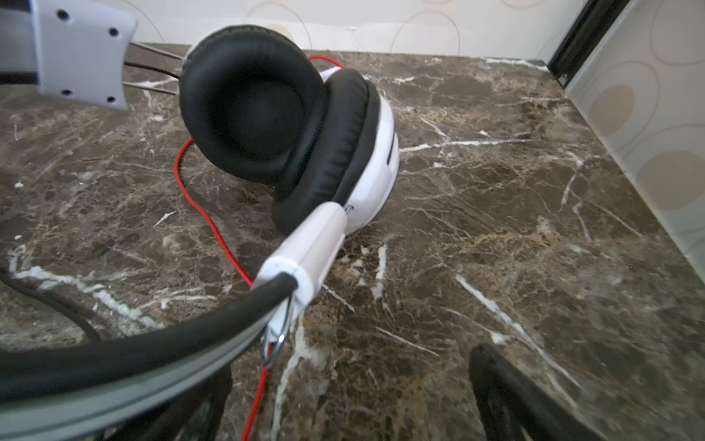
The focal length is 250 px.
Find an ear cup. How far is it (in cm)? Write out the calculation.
Pixel: (258, 71)
Edges: (182, 73), (318, 130)
Size in the image = sqrt((318 - 182)^2 + (130 - 73)^2) = 147 px
True size: about 7.1 cm
Depth = focal length * true size / size in the image = 250 * 7.1 / 147 = 12.1 cm
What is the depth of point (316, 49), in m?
0.374
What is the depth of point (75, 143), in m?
0.235
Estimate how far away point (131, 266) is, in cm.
17.3
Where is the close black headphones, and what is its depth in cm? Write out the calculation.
Pixel: (314, 129)
Edges: (205, 37), (355, 186)
Size in the image = sqrt((355 - 205)^2 + (186 - 37)^2) = 211 px
True size: about 10.0 cm
Depth = focal length * true size / size in the image = 250 * 10.0 / 211 = 11.8 cm
